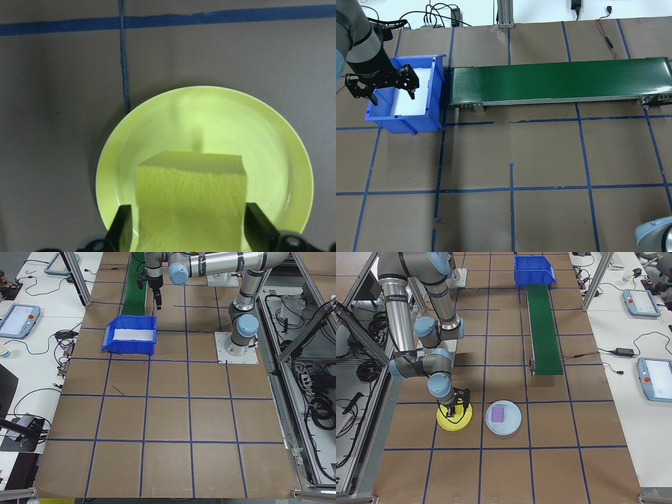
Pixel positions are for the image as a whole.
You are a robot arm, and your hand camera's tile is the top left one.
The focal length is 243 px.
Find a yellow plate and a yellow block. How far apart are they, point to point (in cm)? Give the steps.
Yellow plate: at (273, 136), depth ≈ 21.0 cm
Yellow block: at (191, 204), depth ≈ 14.7 cm
Gap in the image plane ≈ 8.5 cm
Depth gap = 21.0 - 14.7 = 6.3 cm
Straight-line distance = sqrt(gap in the image plane^2 + depth gap^2) = sqrt(8.5^2 + 6.3^2) = 10.6 cm
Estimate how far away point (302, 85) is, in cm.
20.8
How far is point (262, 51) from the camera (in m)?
0.205
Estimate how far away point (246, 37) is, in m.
0.204
